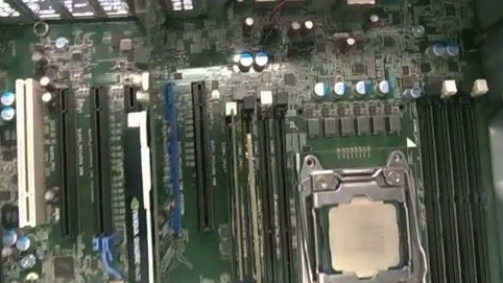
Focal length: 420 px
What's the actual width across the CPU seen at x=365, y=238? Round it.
Close to 0.04 metres.

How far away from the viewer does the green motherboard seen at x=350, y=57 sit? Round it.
The green motherboard seen at x=350, y=57 sits about 0.27 metres away.

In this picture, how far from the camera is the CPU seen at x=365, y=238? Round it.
Its depth is about 0.25 metres.

